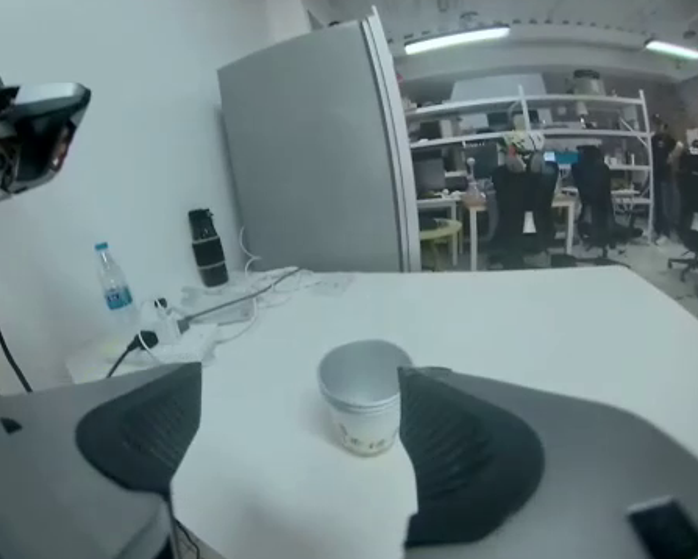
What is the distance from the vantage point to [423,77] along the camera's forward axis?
2.687 m

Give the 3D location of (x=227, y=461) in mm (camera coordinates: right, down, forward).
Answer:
(-113, 192, 192)

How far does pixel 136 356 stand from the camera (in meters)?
0.304

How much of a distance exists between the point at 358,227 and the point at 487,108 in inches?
126.76

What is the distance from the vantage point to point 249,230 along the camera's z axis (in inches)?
29.12

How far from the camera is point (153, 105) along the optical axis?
1.448 feet

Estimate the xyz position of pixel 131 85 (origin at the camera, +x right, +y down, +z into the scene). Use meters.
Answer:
(-0.604, -0.565, 0.357)

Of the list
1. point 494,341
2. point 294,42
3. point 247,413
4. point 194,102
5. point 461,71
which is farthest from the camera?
point 461,71

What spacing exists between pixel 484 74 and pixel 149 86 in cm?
421.3

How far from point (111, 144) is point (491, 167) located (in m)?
3.003

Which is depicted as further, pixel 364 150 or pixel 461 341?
pixel 364 150

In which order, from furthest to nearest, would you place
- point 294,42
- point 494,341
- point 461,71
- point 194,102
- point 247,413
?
point 461,71 > point 194,102 > point 294,42 > point 494,341 > point 247,413

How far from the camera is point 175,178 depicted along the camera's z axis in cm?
56.0

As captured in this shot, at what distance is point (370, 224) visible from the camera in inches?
26.80

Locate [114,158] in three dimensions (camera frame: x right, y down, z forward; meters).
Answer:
(-0.602, -0.311, 0.374)

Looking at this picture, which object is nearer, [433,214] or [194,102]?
[194,102]

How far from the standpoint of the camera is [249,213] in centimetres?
71.7

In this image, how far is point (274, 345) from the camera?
1.254ft

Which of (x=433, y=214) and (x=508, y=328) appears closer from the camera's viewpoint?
(x=508, y=328)

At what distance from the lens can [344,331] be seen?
0.412 metres

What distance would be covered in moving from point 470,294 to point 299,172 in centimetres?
55.4

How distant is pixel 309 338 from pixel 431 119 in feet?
11.992

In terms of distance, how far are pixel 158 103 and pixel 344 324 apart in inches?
33.17
